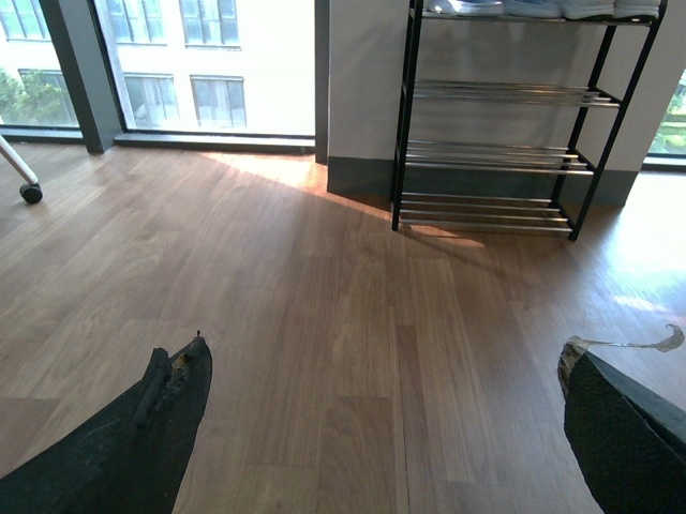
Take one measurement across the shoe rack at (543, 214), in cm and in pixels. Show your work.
Actual span ≈ 52.4 cm
Edge pixels: (400, 107), (623, 120)
Apparent span = √((623 - 400)² + (120 - 107)²) = 223 px
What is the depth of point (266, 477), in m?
0.583
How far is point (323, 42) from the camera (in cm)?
130.2
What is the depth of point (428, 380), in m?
0.721
